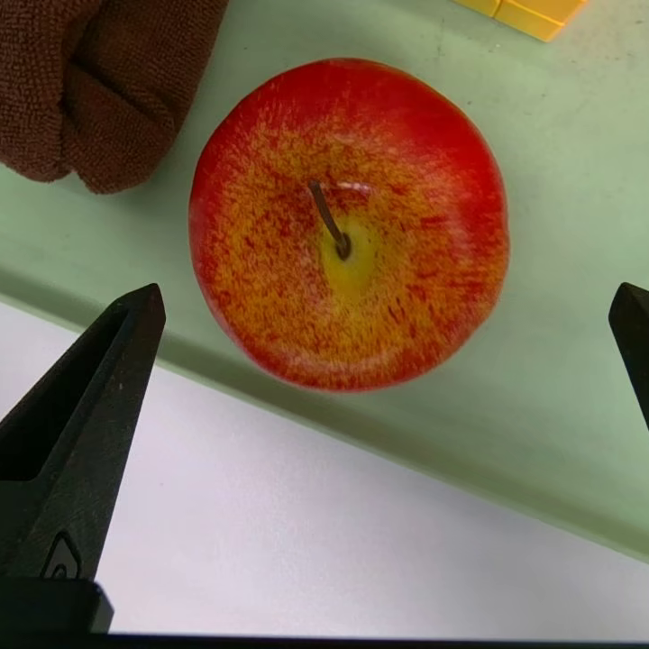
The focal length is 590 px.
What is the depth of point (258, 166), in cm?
12.0
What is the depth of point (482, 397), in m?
0.194
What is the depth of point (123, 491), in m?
0.217
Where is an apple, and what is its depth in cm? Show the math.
Pixel: (351, 240)
Edge pixels: (335, 58), (359, 389)
Apparent size = √((359 − 335)² + (389 − 58)²) = 332 px
Physical size ≈ 7.1 cm
Distance = focal length × physical size ÷ apparent size = 590 × 7.1 ÷ 332 = 12.6 cm
